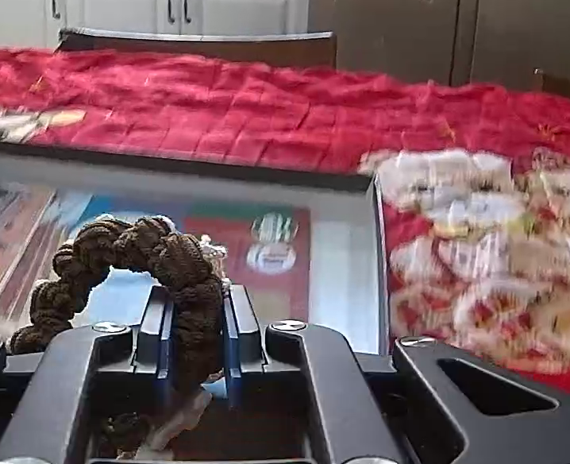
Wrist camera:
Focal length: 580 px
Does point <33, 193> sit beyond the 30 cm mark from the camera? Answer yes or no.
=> yes
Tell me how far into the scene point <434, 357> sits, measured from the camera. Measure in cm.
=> 8.9 cm
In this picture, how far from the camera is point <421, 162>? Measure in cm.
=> 51.2 cm
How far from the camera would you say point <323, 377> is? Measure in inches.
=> 3.2 in
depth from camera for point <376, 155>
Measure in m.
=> 0.530 m
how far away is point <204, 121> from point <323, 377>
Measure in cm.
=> 51.6 cm
